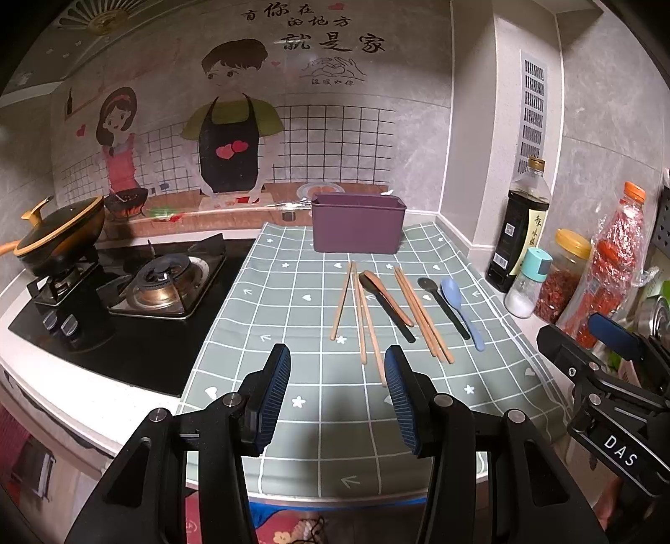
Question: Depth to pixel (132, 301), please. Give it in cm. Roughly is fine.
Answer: It's roughly 36 cm from the lens.

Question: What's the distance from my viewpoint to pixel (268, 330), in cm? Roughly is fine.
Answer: Pixel (268, 330) sits about 34 cm away.

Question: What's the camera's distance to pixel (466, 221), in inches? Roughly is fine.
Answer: Maybe 20 in.

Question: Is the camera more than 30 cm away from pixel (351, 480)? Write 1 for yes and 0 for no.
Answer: 0

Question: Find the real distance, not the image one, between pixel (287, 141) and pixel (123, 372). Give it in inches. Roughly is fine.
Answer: 22 in

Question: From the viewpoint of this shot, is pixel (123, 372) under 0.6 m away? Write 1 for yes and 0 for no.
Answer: 1

